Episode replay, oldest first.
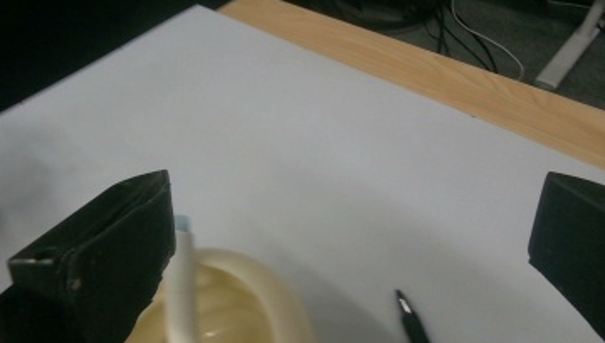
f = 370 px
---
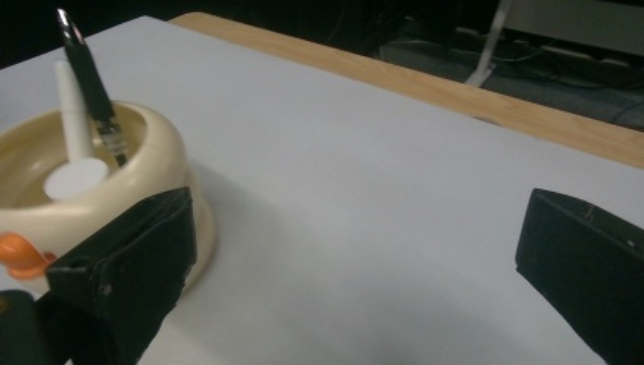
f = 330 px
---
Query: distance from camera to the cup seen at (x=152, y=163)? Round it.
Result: 6 in
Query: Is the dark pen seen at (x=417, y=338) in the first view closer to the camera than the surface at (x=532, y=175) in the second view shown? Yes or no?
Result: yes
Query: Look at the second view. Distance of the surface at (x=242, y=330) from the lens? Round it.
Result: 8 in
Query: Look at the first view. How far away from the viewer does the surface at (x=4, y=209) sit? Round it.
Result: 12 in
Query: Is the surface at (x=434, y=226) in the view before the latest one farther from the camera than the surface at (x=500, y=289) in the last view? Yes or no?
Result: yes
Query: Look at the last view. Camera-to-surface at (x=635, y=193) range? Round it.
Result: 10 in
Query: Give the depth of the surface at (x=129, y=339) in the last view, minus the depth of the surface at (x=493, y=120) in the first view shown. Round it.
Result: -11 in
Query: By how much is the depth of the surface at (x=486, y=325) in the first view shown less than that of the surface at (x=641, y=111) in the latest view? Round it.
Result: 46 in
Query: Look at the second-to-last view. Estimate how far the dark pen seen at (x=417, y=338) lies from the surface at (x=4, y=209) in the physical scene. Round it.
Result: 13 in
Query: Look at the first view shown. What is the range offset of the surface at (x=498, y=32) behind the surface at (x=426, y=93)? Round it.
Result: 43 in
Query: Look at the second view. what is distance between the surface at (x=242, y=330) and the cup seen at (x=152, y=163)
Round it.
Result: 4 in
